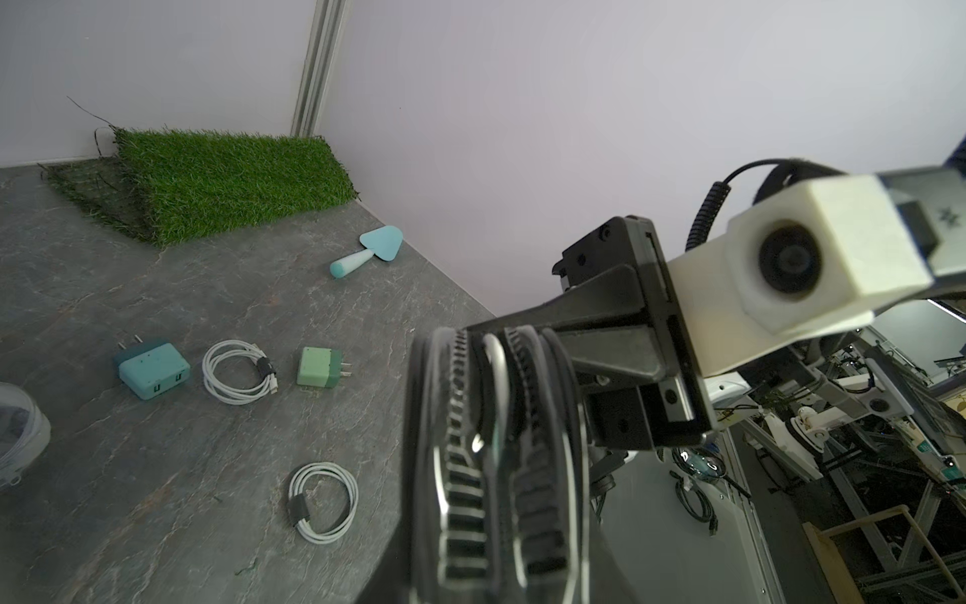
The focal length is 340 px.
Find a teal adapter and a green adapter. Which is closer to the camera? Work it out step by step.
Teal adapter: pixel (152, 368), depth ≈ 32.8 cm
Green adapter: pixel (318, 368), depth ≈ 41.8 cm
Comparison: 32.8 < 41.8
Closer to the camera: teal adapter
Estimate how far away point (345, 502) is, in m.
0.364
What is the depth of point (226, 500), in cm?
31.5
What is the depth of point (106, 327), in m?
0.351
